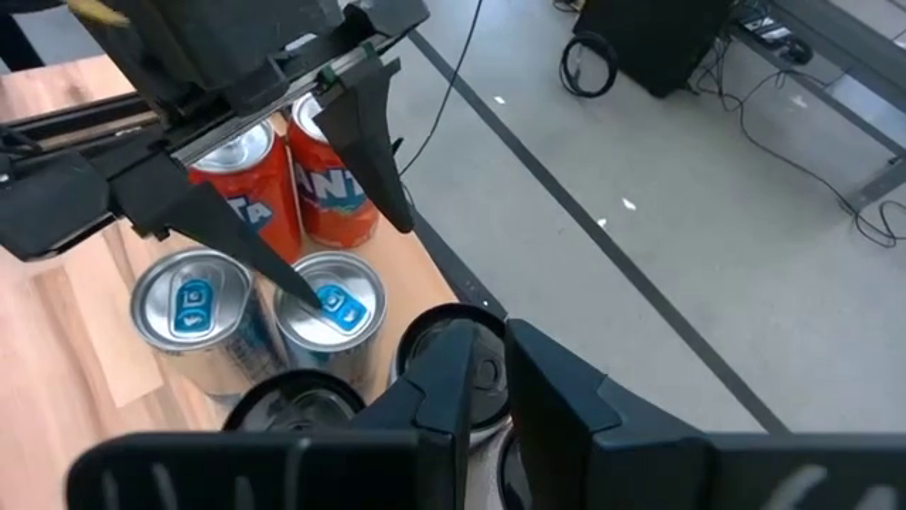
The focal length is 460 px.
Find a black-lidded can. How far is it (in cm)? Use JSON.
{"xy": [303, 401], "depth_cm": 17.3}
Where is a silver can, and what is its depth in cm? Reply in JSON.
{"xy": [200, 320], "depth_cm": 20.0}
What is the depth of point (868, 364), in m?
1.656
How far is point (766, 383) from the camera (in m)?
1.538
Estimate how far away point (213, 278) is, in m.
0.211
